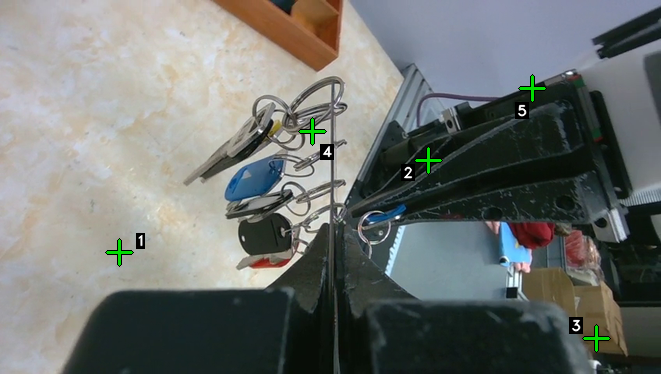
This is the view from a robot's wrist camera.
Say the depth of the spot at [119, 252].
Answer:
293 millimeters
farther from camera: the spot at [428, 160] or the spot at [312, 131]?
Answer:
the spot at [312, 131]
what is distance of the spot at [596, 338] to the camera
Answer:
2685 millimeters
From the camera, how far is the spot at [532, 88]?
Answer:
158 millimeters
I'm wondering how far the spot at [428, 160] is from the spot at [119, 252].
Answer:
272 millimeters
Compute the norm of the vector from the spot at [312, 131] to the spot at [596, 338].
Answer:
3325 millimeters
